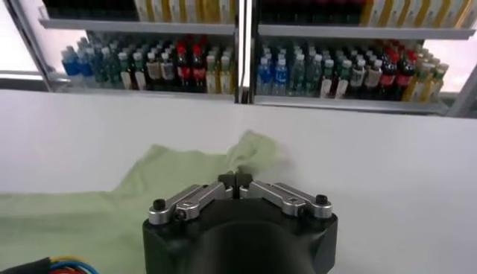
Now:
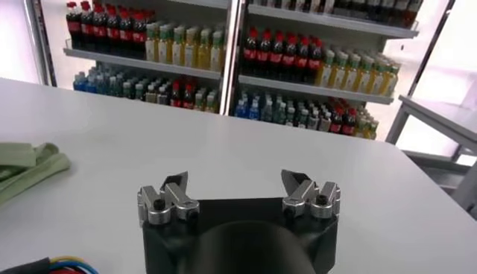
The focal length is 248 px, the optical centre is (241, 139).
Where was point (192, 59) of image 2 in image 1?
[196, 12]
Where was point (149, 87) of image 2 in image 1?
[149, 55]
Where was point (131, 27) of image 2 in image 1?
out of view
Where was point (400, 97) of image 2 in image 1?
out of view
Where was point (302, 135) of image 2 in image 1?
[393, 130]
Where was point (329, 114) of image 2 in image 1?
[379, 62]
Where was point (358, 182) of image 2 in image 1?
out of view
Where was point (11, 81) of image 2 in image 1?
out of view
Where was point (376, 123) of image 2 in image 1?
[445, 67]
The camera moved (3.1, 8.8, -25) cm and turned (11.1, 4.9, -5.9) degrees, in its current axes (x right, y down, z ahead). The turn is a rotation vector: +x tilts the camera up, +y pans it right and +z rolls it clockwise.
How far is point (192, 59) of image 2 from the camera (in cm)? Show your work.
Match in image 1: (196, 12)
Lens distortion: small
Without the rotation = (196, 12) rotated by (-11.1, -4.9, 5.9) degrees = (188, 62)
Disparity in x = 188 − 192 = -4 px, too small to triangulate
Depth ≈ 137.7 cm
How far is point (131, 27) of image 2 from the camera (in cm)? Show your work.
Match in image 1: out of view, so can't triangulate
Depth ≈ 133.5 cm
